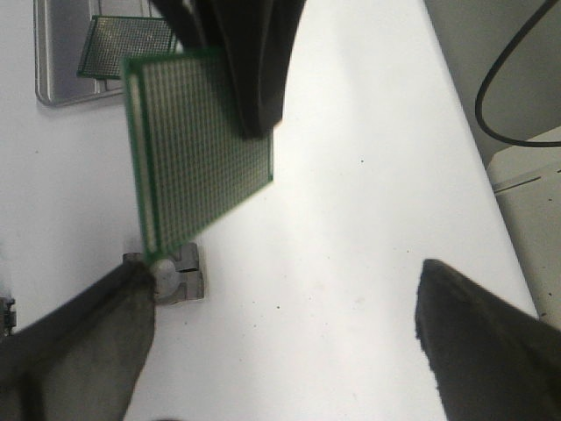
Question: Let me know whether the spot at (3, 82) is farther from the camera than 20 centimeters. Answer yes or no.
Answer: Yes.

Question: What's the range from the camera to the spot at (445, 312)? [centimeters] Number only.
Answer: 9.6

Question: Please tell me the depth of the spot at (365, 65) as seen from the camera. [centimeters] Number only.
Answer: 34.2

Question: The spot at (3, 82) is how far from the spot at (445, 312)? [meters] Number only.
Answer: 0.402

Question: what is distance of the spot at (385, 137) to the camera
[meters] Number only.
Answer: 0.324

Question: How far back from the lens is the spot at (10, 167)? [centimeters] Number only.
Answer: 34.4

